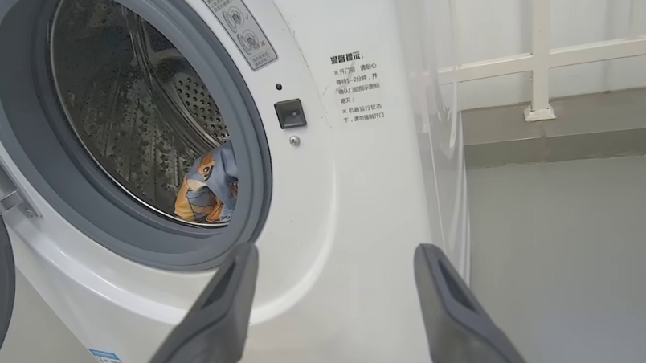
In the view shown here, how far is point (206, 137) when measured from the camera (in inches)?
26.91

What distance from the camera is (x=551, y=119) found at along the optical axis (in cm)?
101.2

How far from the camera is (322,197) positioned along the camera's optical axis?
0.330 metres

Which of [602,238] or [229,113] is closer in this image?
[229,113]

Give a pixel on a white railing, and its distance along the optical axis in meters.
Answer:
[612, 47], 0.921 meters

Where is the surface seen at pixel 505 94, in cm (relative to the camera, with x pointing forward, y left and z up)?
(106.3, -49.0, 23.2)

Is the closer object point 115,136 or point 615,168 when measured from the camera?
point 115,136

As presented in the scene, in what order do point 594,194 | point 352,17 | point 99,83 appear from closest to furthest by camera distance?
point 352,17, point 99,83, point 594,194

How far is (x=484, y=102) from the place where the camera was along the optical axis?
42.81 inches

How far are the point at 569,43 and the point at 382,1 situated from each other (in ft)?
3.130

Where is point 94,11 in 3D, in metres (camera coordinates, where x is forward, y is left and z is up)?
(0.504, 0.292, 0.217)

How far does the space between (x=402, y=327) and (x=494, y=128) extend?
32.14 inches

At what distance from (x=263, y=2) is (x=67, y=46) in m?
0.331

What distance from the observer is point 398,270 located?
12.77 inches

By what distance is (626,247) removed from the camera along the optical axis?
0.678 metres

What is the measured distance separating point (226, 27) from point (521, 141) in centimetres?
88.7

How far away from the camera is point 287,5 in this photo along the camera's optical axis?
243mm

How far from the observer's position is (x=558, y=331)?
56.9 cm
